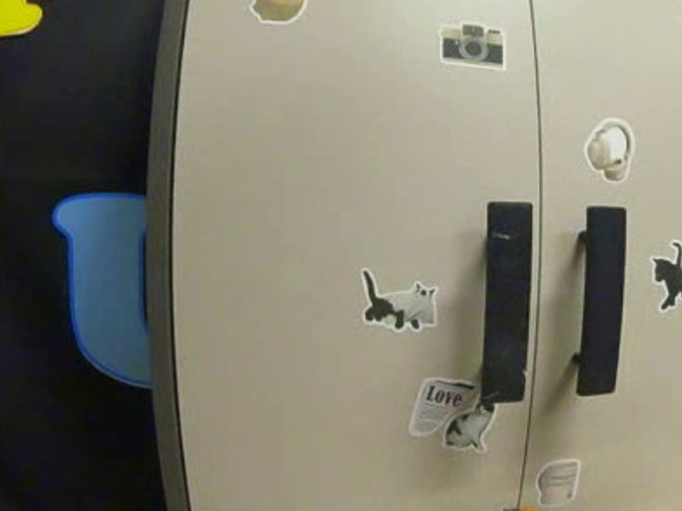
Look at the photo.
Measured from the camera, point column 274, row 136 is 364 mm away.
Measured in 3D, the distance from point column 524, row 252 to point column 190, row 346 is 233 mm.
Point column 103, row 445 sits 740 mm from the camera.
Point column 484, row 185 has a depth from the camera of 375 mm.
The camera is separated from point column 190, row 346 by 367 mm.
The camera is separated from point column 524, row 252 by 340 mm.
